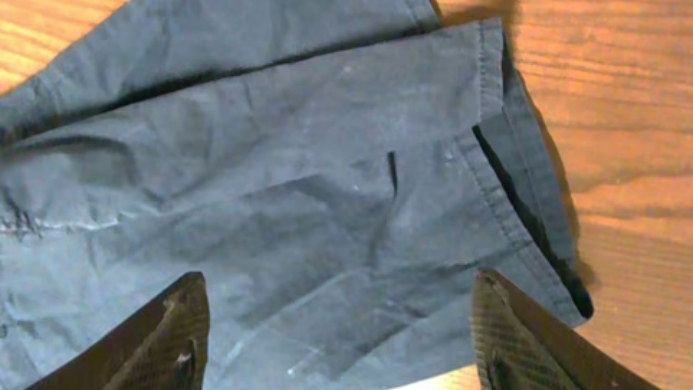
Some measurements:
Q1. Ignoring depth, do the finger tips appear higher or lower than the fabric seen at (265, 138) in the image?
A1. lower

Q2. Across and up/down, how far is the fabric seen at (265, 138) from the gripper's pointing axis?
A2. 4.5 centimeters to the left, 5.1 centimeters down

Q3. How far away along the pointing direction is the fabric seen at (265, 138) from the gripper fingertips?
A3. 19.0 centimeters

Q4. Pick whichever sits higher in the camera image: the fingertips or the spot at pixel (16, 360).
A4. the fingertips

